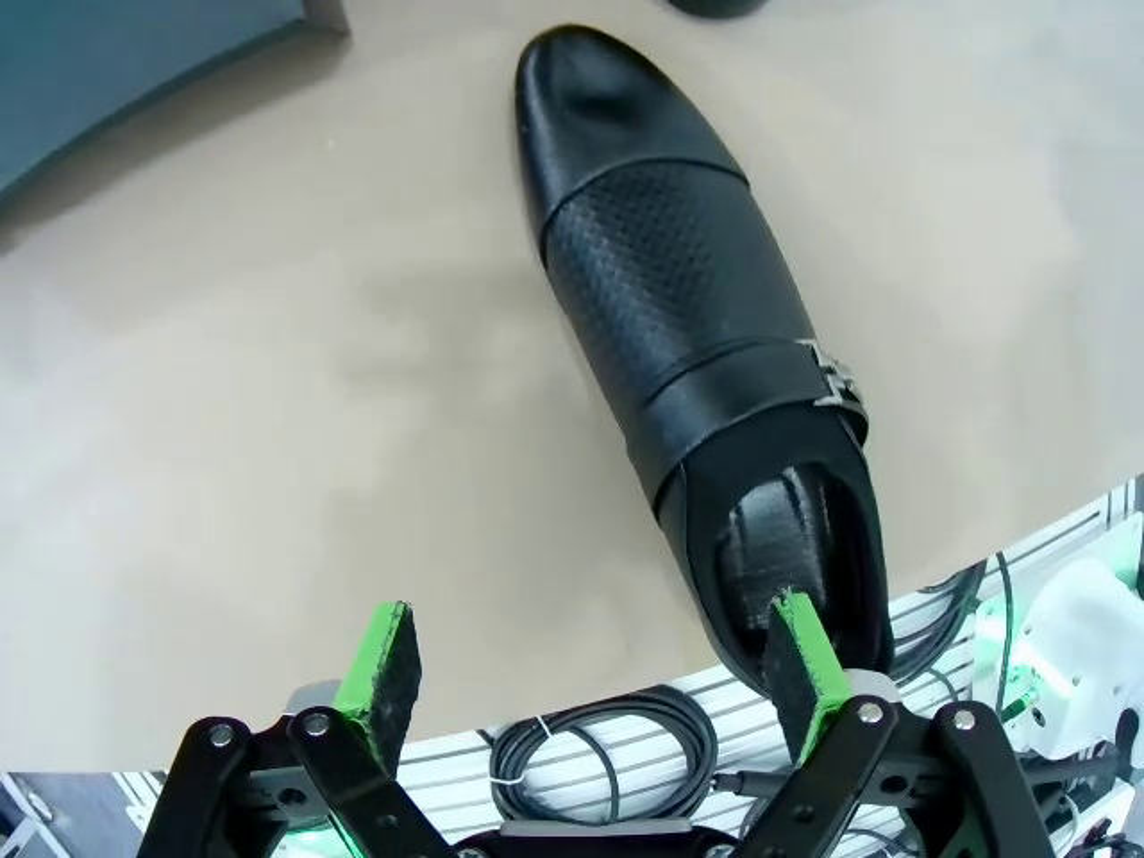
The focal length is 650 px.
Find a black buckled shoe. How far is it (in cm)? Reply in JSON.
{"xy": [740, 419], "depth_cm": 18.2}
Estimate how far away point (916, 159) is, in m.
0.25
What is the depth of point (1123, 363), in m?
0.28
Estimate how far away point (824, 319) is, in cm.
26.3
